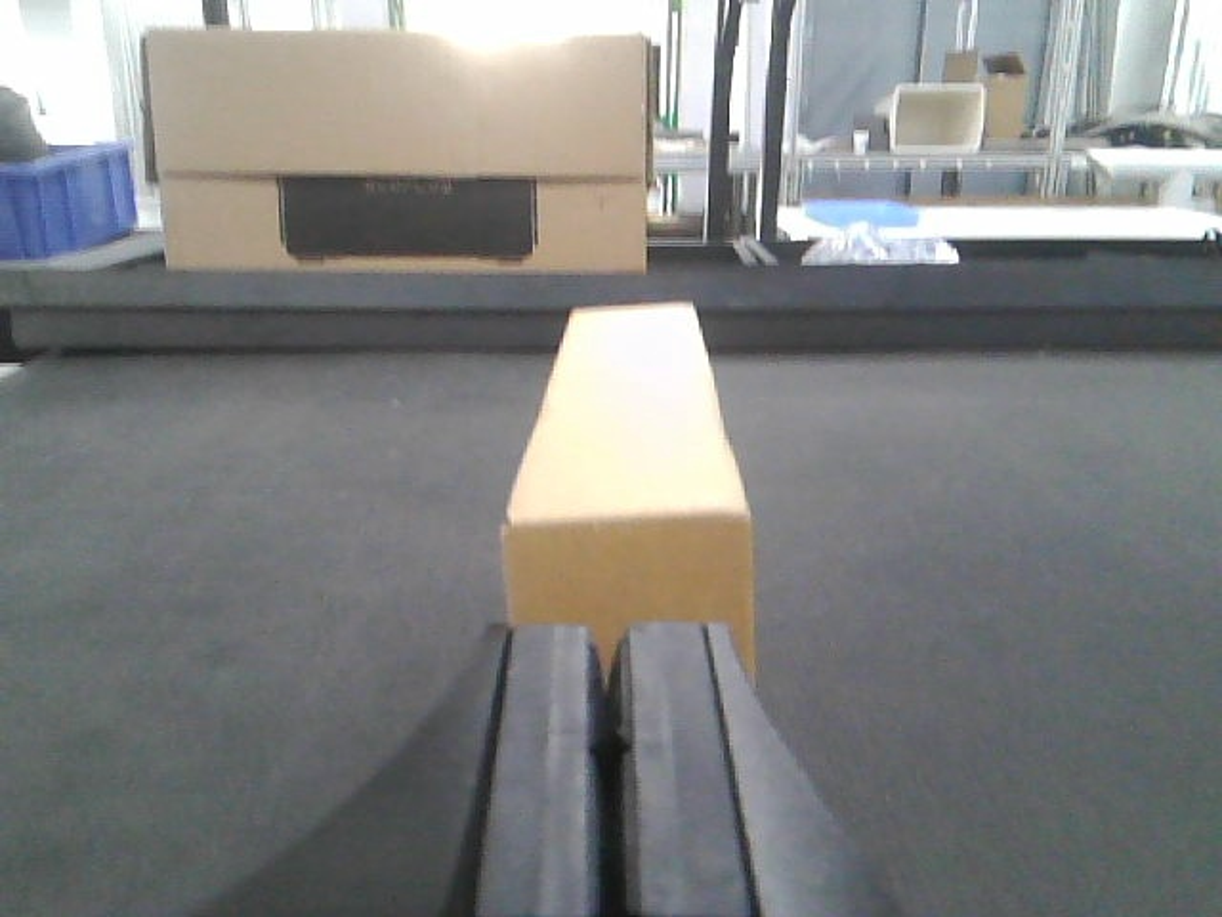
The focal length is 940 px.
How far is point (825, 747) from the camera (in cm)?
36.5
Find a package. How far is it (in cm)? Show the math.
Position in the image: (625, 530)
Edge pixels: (514, 487), (741, 487)
Span in pixels = 741 − 514 = 227 px
Actual span ≈ 5.2 cm
Distance from the camera = focal length × actual span / span in pixels = 940 × 5.2 / 227 = 21.5 cm
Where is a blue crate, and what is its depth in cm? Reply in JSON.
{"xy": [65, 201], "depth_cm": 160.6}
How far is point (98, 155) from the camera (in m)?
1.71
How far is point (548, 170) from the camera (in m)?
0.91
